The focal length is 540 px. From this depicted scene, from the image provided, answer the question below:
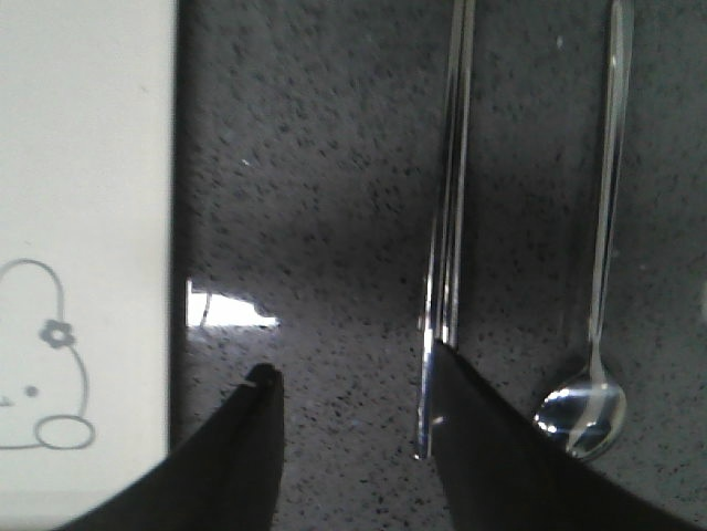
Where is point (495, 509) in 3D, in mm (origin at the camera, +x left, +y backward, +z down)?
(-20, -76, 35)

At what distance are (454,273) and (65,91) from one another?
149 mm

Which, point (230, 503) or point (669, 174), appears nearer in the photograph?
point (230, 503)

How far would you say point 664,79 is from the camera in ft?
0.663

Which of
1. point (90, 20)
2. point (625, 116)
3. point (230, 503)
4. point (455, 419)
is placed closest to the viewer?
point (230, 503)

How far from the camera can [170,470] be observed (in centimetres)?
7.5

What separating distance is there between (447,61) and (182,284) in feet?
0.406

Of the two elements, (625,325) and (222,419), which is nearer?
(222,419)

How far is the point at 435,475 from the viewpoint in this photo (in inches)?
8.45

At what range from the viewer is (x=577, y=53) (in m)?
0.198

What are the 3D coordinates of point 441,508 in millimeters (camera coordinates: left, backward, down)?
(-36, -217, 101)

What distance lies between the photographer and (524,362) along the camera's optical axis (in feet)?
0.694

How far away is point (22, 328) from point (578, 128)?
0.211m

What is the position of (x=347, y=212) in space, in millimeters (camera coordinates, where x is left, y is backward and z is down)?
(1, -198, -14)

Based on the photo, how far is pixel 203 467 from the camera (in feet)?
0.247

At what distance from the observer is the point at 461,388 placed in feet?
0.318

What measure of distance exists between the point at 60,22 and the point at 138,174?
0.054m

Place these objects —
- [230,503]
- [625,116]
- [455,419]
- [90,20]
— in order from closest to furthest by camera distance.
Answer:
1. [230,503]
2. [455,419]
3. [90,20]
4. [625,116]

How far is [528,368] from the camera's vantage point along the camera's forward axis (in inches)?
8.35

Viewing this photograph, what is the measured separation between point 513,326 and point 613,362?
44mm

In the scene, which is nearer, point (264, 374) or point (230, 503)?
point (230, 503)

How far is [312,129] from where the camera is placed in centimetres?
19.4

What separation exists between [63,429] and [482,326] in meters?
0.158
